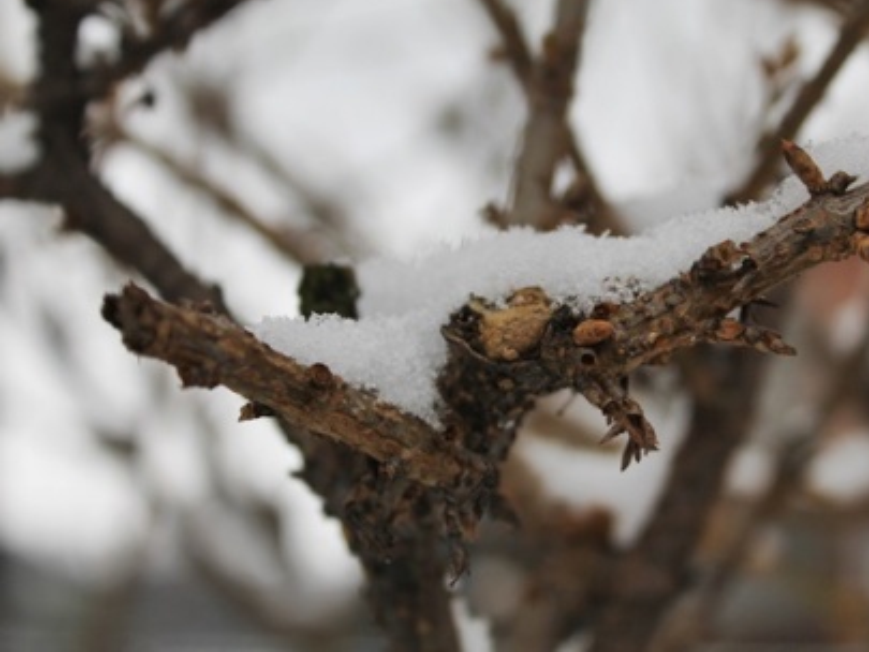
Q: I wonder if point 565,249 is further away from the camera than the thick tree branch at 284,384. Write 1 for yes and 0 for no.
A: 1
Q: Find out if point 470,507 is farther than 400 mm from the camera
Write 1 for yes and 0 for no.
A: 0
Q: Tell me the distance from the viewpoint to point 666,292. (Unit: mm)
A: 250 mm.
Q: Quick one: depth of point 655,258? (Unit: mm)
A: 258 mm.
